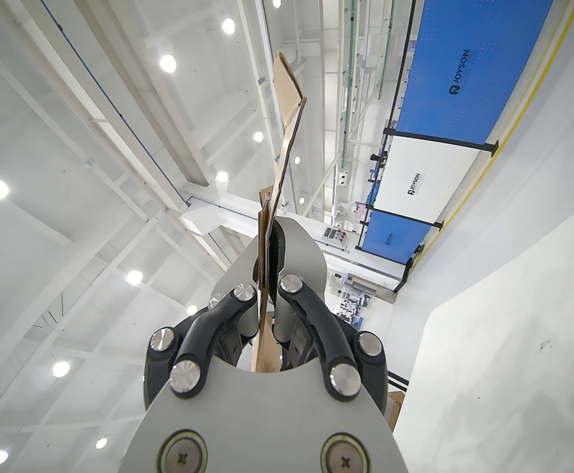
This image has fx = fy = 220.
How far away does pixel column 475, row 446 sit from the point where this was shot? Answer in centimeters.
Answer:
20.6
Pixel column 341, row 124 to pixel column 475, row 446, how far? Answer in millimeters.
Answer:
5521
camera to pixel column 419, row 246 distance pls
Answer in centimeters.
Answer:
363.7
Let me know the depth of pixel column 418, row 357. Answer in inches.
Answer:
19.3
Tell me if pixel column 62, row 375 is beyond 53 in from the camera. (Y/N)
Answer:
Y
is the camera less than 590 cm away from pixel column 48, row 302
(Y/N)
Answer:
Y
